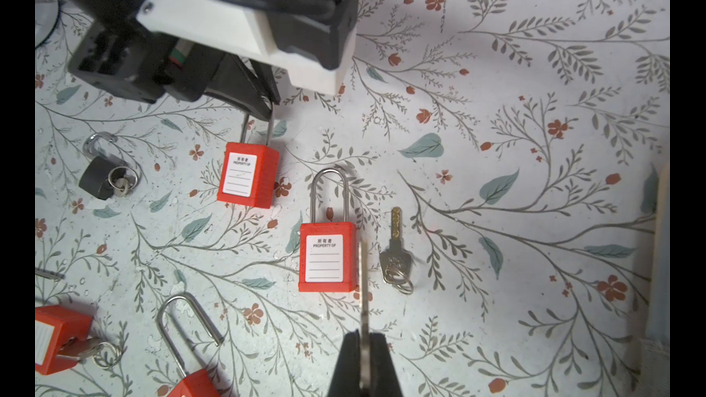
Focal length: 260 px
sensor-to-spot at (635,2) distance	18.9 cm
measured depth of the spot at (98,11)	11.9 cm
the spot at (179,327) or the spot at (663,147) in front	the spot at (663,147)
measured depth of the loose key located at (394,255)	19.3 cm
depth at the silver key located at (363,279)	19.5 cm
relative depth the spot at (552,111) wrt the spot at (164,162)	-6.9 cm
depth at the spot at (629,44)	18.5 cm
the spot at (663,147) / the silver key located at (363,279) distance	22.4 cm
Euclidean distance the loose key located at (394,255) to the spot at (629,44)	22.8 cm
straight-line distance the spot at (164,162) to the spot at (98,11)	15.9 cm
